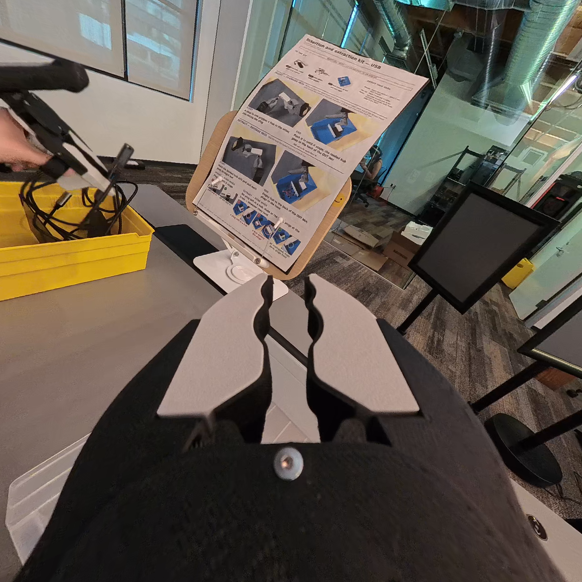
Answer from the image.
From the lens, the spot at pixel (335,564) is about 1.5in away.
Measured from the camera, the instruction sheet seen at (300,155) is 18.0in away.
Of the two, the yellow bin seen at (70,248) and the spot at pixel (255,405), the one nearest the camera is the spot at pixel (255,405).
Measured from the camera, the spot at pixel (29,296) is 16.2in away.
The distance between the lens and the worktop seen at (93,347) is 15.2in.
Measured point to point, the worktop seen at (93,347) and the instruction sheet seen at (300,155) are 18.6in apart.
